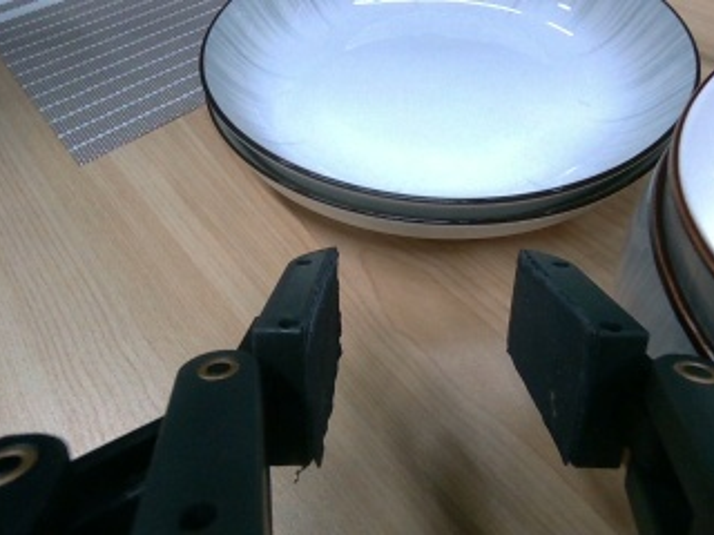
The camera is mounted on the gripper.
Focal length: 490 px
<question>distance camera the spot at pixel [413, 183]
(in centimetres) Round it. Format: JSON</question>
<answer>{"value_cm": 17}</answer>
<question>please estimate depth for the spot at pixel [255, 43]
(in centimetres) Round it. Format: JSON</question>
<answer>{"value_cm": 20}</answer>
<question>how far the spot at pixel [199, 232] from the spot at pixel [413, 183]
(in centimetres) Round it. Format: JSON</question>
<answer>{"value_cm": 8}</answer>
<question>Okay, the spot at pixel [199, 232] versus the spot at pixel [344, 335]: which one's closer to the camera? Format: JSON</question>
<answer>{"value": "spot at pixel [344, 335]"}</answer>
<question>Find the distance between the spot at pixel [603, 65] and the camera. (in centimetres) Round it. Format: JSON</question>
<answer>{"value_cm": 19}</answer>
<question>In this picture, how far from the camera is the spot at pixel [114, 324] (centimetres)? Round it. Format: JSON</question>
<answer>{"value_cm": 16}</answer>
